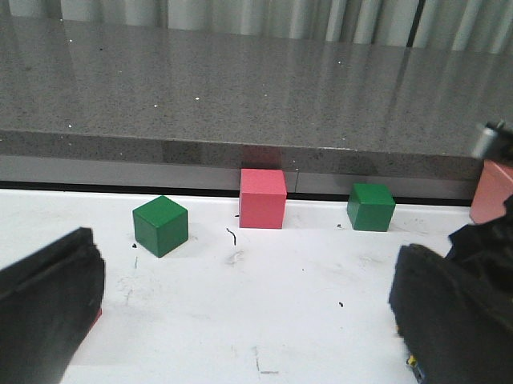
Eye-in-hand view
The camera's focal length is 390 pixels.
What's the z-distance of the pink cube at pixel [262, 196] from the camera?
Roughly 50.9 centimetres.
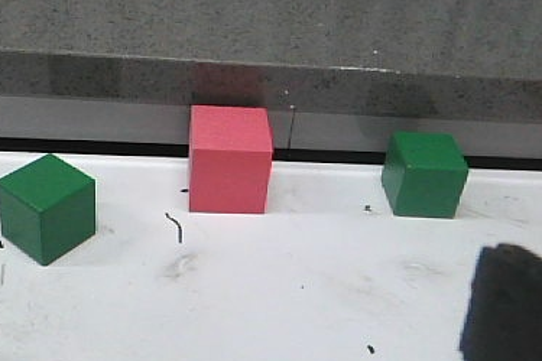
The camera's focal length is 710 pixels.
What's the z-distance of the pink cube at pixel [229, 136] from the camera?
Roughly 52.4 centimetres.
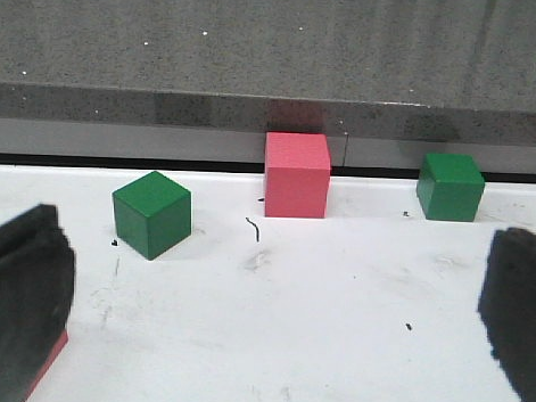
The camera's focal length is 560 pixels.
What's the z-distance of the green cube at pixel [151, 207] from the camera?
Roughly 46.4 centimetres.
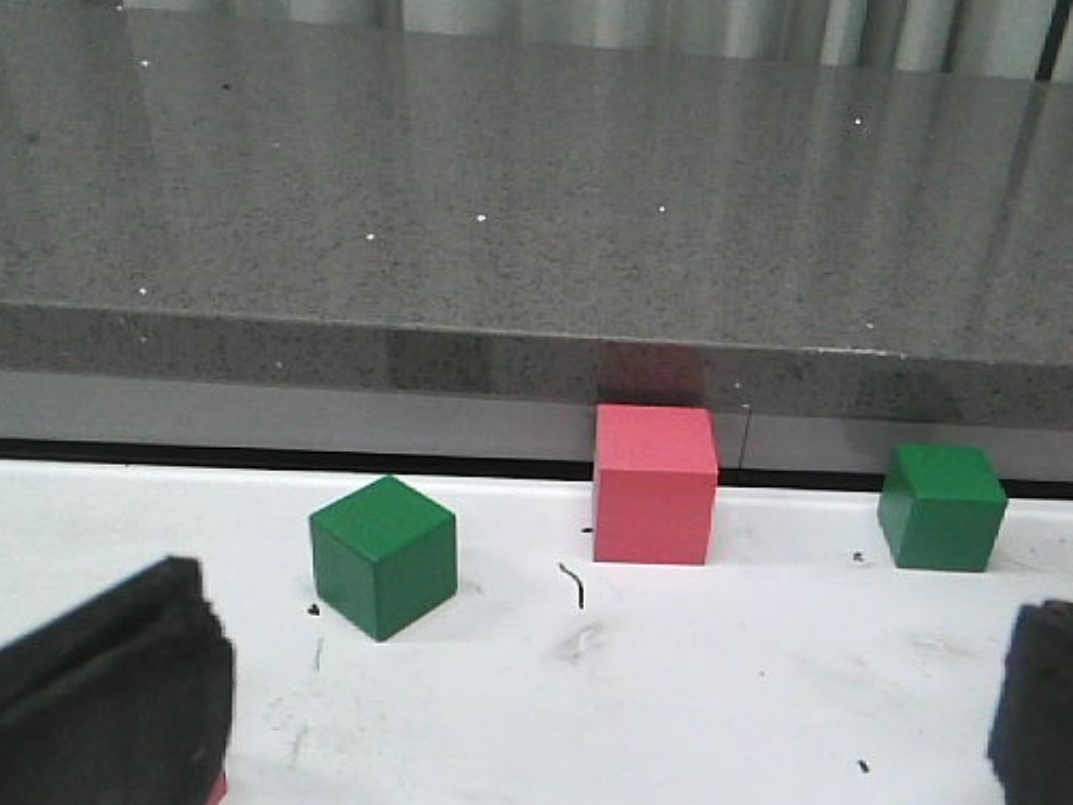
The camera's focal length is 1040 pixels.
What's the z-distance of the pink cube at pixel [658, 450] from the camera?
Roughly 52.3 centimetres.
